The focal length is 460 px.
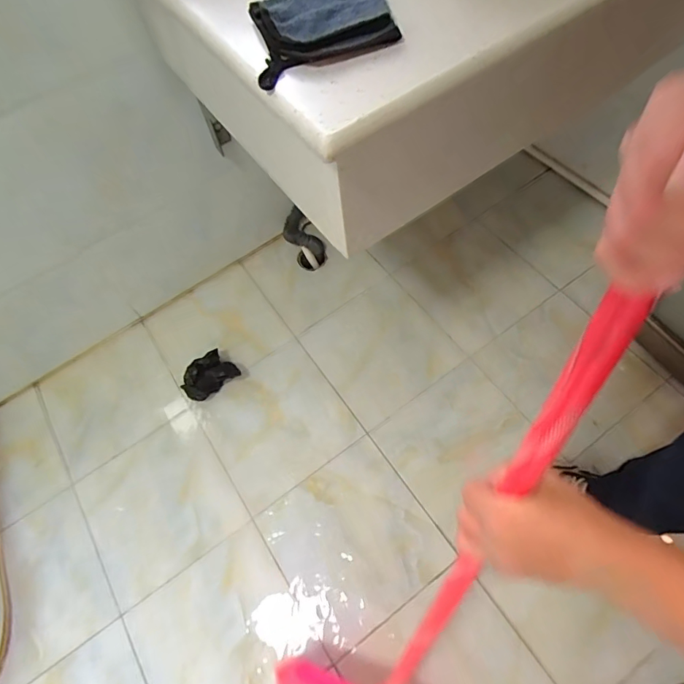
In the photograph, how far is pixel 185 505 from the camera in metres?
0.97

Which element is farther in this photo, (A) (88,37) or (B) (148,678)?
(B) (148,678)

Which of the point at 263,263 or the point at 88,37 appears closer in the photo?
the point at 88,37

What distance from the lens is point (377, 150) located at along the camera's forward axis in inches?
16.81

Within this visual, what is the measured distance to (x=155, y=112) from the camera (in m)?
0.78

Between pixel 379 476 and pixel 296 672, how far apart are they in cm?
36.7

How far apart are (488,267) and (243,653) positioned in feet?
3.30

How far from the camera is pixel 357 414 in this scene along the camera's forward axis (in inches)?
40.69

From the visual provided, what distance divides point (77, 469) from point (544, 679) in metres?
1.01

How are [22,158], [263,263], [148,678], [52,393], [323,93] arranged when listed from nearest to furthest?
[323,93] → [22,158] → [148,678] → [52,393] → [263,263]

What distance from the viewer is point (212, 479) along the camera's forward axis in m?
0.98

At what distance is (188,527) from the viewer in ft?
3.12

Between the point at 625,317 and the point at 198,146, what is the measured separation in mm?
889

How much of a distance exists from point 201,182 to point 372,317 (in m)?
0.51

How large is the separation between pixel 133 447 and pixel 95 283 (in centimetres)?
38.2

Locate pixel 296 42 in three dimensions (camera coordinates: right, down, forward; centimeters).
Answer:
(-4.0, -26.4, 39.0)

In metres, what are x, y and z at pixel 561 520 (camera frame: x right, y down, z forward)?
(0.149, 0.120, 0.314)

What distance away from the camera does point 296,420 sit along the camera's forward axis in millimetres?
1036

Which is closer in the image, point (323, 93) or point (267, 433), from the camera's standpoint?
point (323, 93)

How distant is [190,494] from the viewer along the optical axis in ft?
3.20

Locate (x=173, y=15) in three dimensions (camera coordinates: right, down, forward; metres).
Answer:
(-0.174, -0.337, 0.455)

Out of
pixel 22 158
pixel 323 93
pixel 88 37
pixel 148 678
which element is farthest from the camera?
pixel 148 678

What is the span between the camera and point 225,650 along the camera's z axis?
2.813 feet
